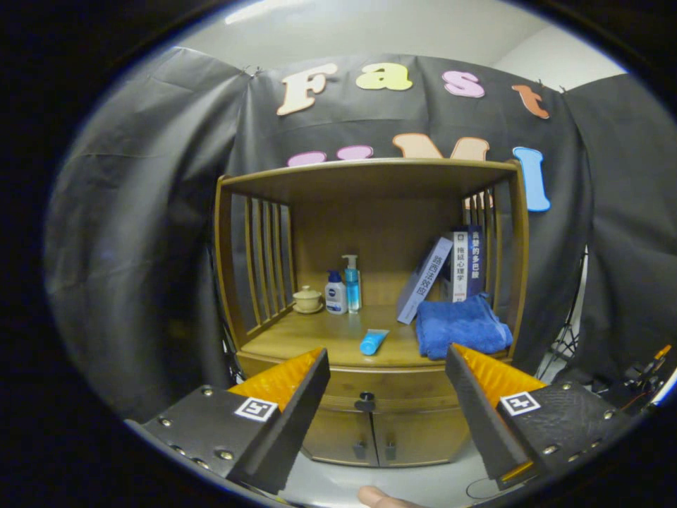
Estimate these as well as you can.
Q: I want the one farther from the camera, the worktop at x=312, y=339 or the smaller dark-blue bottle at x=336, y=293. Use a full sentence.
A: Of the worktop at x=312, y=339 and the smaller dark-blue bottle at x=336, y=293, the one with the larger depth is the smaller dark-blue bottle.
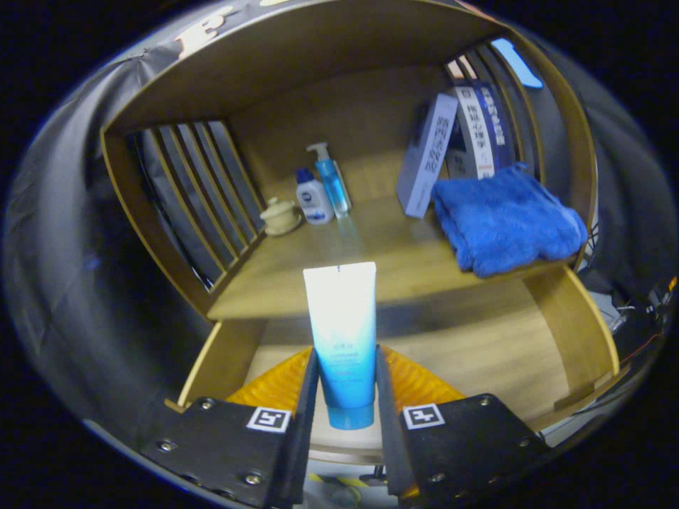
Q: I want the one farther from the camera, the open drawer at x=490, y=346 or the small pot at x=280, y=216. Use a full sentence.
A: Of the open drawer at x=490, y=346 and the small pot at x=280, y=216, the one with the larger depth is the small pot.
